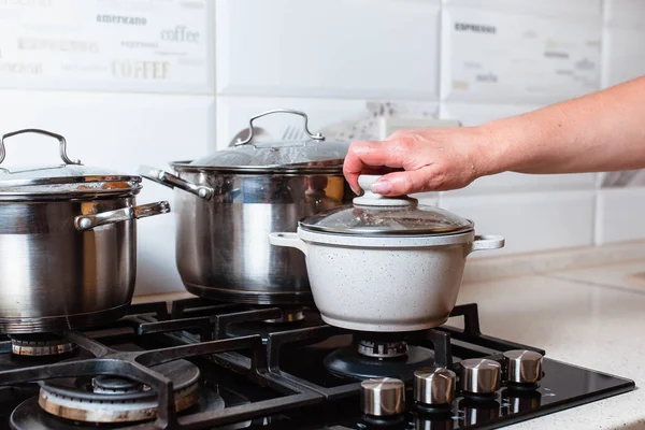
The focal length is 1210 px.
- Estimate the distance from the camera to the glass lid at (386, 216).
Options: 2.40 m | 1.38 m
- 1.38 m
- Checking: how far is the stainless steel pot body at (245, 229) from my camera right now?
Options: 0.74 m | 1.54 m | 0.51 m | 1.07 m
- 1.54 m
- Guess how far the pot rim at (385, 240) is from the lens.
Options: 2.51 m | 0.71 m | 1.34 m
- 1.34 m
- Please verify whether the lens is less than 2 m from the spot at pixel (235, 203).
Options: No | Yes
- Yes
- So how far away from us is the white speckled pot at (385, 276) in this picture?
Options: 1.36 m | 0.73 m
- 1.36 m
- distance from camera to the spot at pixel (531, 142)?
Options: 0.87 m | 1.50 m | 2.57 m | 0.51 m
- 1.50 m
- Does the gap between the lens and the spot at pixel (378, 352) exceed 1 m?
Options: Yes | No
- Yes
